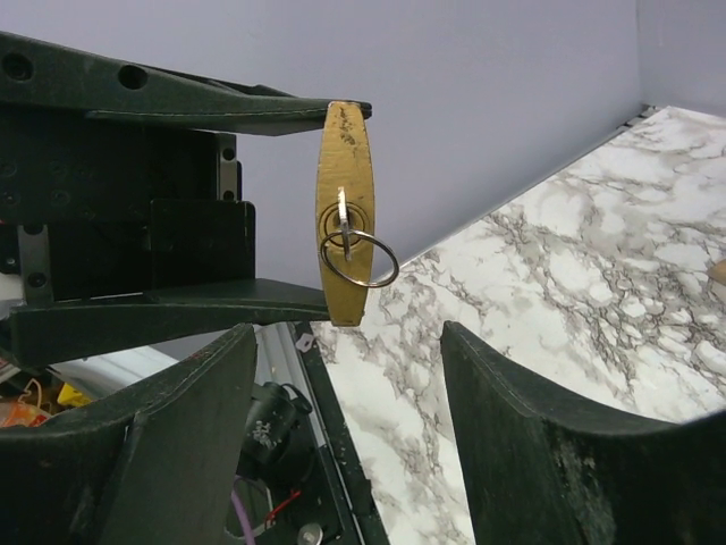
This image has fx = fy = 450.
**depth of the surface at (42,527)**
Estimated at 5.5cm.

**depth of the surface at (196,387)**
Estimated at 9.6cm.

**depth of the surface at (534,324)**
Estimated at 54.4cm.

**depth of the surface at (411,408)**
Estimated at 53.5cm.

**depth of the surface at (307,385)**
Estimated at 63.7cm.

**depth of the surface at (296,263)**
Estimated at 73.0cm.

